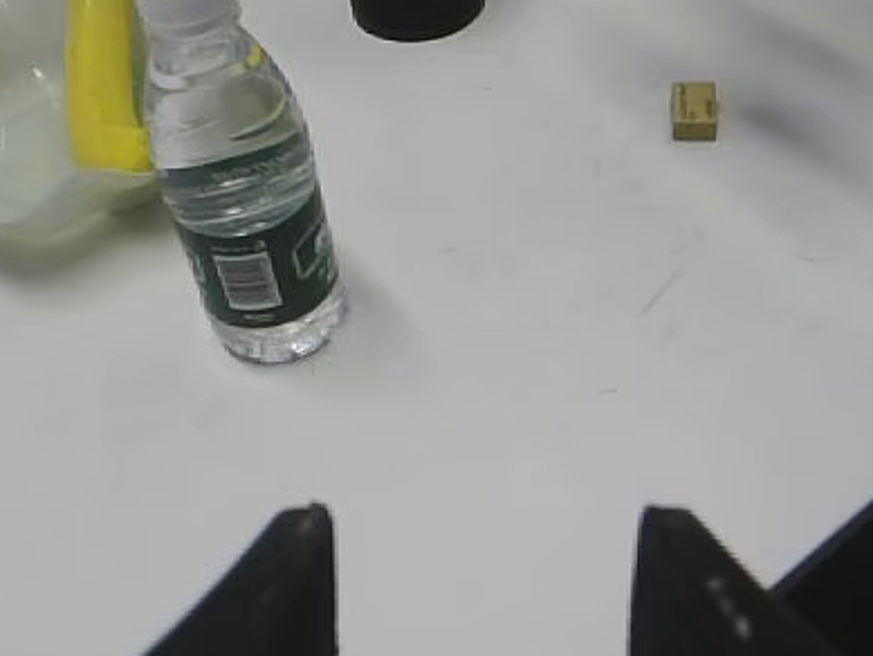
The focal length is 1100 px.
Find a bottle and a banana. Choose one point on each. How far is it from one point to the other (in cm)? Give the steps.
Bottle: at (234, 160), depth ~ 38.8 cm
Banana: at (104, 126), depth ~ 52.2 cm
Gap in the image plane ~ 9.3 cm
Depth gap = 52.2 - 38.8 = 13.4 cm
Straight-line distance = sqrt(gap in the image plane**2 + depth gap**2) = sqrt(9.3**2 + 13.4**2) = 16.3 cm
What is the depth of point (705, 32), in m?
0.601
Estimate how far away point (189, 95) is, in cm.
37.4
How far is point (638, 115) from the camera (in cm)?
55.9
